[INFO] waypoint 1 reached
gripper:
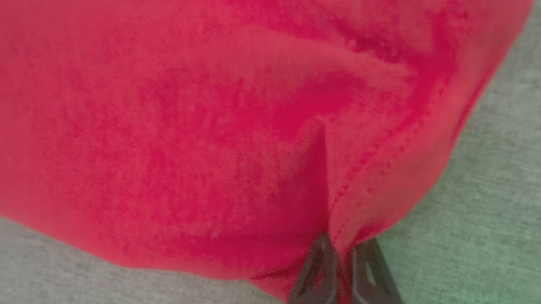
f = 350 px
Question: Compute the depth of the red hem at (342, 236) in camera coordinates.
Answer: 82 mm

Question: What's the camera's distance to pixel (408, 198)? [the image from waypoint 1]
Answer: 81 mm

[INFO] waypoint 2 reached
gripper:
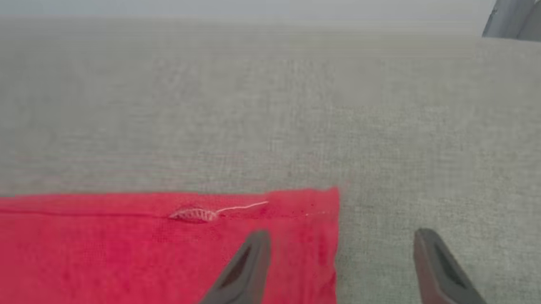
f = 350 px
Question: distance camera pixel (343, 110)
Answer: 241 mm

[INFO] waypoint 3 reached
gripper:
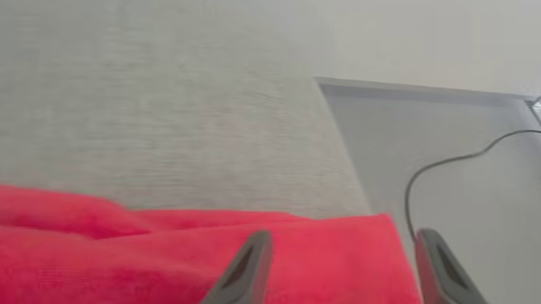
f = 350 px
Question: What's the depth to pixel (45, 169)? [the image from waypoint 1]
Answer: 108 mm

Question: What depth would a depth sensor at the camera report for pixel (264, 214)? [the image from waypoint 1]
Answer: 91 mm

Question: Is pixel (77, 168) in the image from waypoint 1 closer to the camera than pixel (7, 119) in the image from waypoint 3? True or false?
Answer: True

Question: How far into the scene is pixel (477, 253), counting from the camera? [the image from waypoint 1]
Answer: 87 mm

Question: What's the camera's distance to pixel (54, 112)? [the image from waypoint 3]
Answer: 226 mm

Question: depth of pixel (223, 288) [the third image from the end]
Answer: 106 mm

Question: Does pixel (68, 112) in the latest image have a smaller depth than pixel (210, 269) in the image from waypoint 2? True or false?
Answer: False

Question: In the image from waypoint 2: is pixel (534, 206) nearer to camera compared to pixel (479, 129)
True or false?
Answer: True

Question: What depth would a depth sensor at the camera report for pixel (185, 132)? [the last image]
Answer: 234 mm

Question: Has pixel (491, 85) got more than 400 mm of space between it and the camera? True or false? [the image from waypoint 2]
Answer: False

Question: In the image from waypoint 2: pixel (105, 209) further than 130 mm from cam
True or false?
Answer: True

